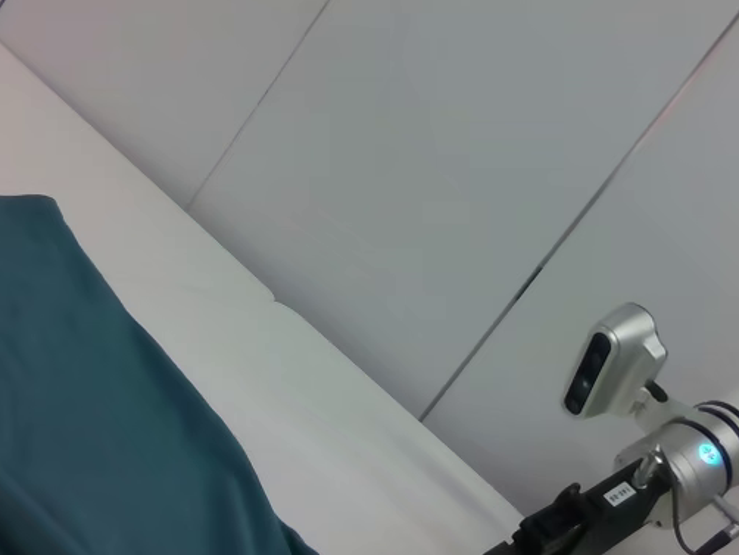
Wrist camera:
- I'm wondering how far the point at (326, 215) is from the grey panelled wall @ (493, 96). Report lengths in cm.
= 22.5
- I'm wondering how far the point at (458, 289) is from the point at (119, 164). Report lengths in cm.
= 42.0
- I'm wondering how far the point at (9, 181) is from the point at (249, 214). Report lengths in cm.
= 32.7
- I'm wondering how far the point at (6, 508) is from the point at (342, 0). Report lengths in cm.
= 76.3
